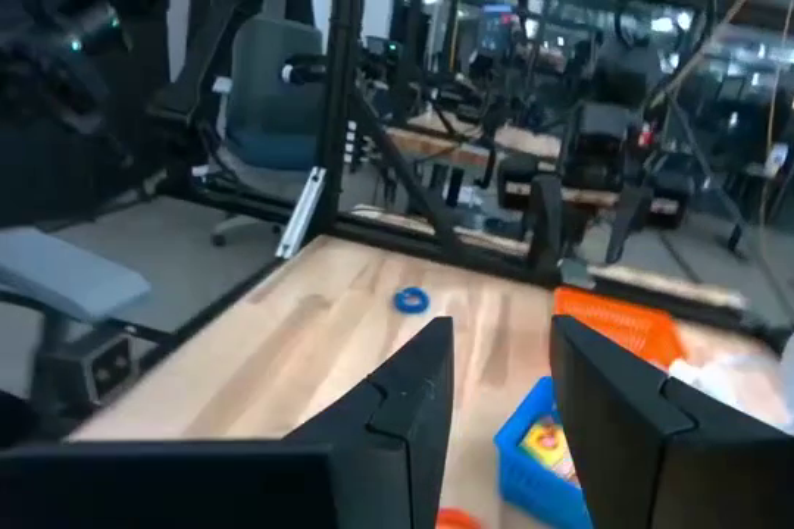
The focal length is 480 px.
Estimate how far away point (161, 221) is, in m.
2.335
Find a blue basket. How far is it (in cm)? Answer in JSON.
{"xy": [546, 494], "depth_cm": 34.7}
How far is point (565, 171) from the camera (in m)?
0.482
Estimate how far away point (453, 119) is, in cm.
183.6
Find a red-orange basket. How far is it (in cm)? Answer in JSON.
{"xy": [637, 325], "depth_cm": 63.2}
